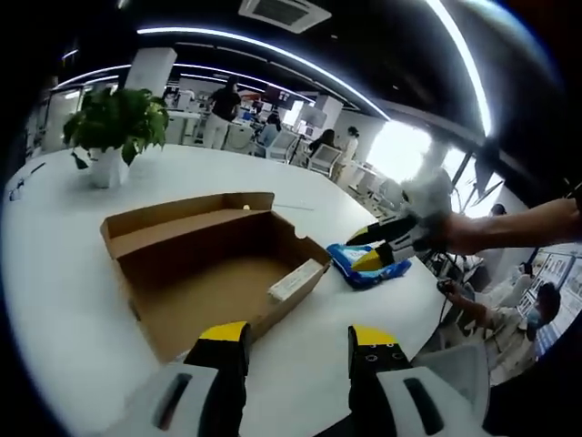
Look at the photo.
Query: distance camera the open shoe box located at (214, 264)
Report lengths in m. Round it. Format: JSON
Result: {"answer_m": 0.31}
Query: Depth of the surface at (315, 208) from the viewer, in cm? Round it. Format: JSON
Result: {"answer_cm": 71}
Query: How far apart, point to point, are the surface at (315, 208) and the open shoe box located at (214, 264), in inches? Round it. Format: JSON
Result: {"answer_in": 19}
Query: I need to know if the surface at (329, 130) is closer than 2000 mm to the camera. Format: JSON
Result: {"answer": false}
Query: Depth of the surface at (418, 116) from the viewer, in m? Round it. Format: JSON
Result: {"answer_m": 2.91}
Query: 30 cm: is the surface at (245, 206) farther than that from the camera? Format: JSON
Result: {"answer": true}
